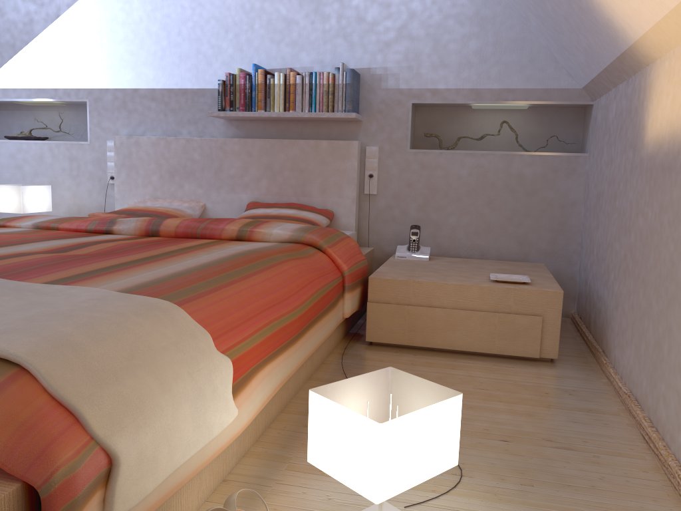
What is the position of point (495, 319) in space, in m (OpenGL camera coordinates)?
(0.69, -0.29, -2.62)

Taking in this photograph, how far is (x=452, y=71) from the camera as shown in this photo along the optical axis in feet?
11.3

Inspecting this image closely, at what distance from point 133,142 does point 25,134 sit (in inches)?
41.8

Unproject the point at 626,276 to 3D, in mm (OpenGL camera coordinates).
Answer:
(1124, -82, -2316)

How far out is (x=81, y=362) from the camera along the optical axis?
39.8 inches

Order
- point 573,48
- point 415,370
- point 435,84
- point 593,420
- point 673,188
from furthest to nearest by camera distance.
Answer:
point 435,84, point 573,48, point 415,370, point 593,420, point 673,188

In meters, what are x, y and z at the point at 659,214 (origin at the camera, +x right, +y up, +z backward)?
(1.05, 0.14, -1.95)

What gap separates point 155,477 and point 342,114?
2645mm

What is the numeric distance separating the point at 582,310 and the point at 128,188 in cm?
291

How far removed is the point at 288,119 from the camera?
3.63 metres

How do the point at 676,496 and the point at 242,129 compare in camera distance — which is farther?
the point at 242,129

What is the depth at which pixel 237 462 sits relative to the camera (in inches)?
64.4

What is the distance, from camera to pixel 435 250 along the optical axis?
359 cm

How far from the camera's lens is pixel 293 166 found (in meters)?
3.63

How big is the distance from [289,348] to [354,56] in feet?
7.56

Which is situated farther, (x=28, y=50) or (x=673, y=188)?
(x=28, y=50)

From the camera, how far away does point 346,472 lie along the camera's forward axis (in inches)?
48.2

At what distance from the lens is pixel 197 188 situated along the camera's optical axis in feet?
12.4

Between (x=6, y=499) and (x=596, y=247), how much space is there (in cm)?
278

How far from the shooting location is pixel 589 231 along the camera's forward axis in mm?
3156

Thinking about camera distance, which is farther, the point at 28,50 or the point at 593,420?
the point at 28,50

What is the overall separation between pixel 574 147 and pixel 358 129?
1325mm

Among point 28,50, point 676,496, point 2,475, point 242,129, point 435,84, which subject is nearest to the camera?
point 2,475
